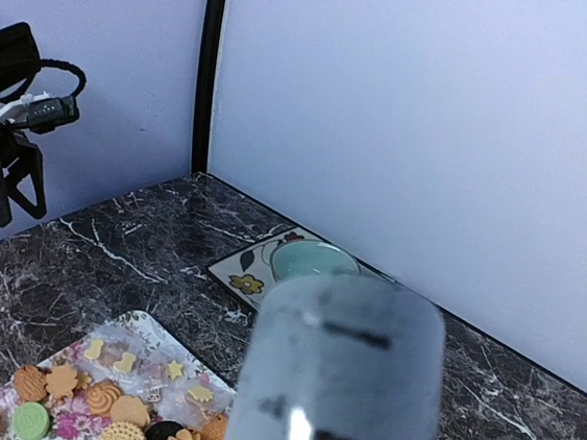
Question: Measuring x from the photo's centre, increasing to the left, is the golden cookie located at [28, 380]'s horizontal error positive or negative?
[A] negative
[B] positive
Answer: [B]

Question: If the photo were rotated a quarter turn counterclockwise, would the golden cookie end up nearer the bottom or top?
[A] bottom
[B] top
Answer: [A]

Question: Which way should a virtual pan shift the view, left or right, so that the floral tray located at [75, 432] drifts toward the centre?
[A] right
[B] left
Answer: [B]

